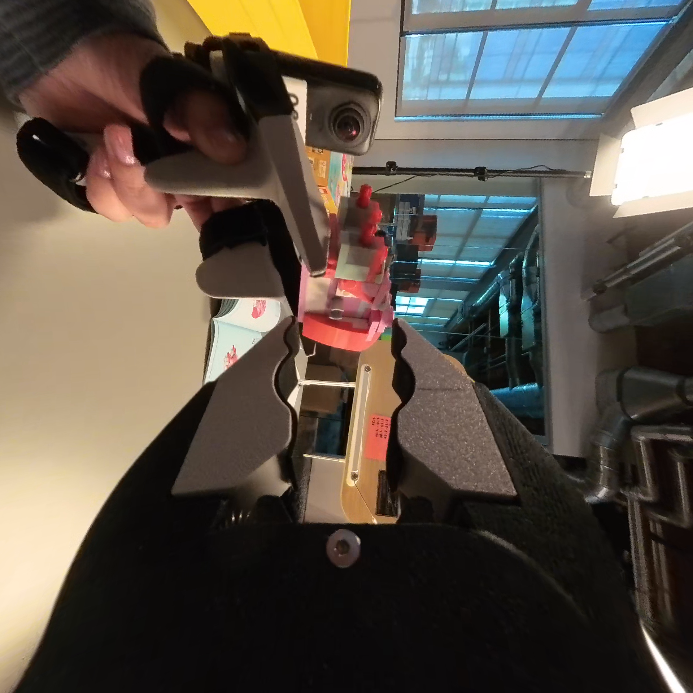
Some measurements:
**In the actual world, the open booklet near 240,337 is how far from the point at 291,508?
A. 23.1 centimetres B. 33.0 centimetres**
B.

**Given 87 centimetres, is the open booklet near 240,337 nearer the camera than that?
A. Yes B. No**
A.

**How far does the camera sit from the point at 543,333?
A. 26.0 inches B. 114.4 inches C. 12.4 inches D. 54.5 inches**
B.

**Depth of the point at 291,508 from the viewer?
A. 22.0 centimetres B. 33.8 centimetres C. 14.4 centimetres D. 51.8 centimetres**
D.

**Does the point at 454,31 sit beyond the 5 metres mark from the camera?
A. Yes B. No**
B.

